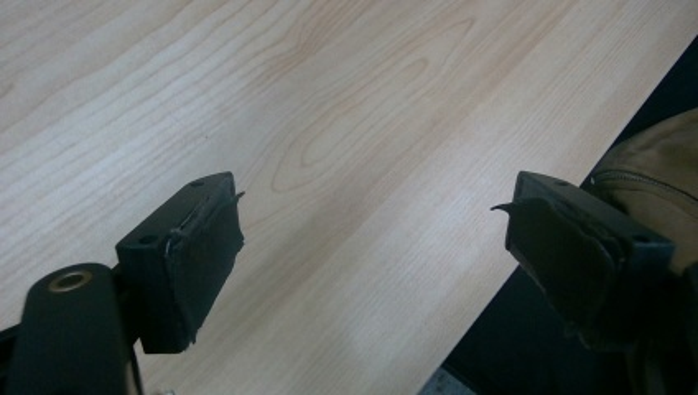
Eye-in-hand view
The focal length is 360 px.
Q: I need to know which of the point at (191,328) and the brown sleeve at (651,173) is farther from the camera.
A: the brown sleeve at (651,173)
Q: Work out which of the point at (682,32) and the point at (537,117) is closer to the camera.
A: the point at (537,117)
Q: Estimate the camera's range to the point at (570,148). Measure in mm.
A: approx. 234 mm
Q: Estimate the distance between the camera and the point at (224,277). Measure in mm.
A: approx. 93 mm
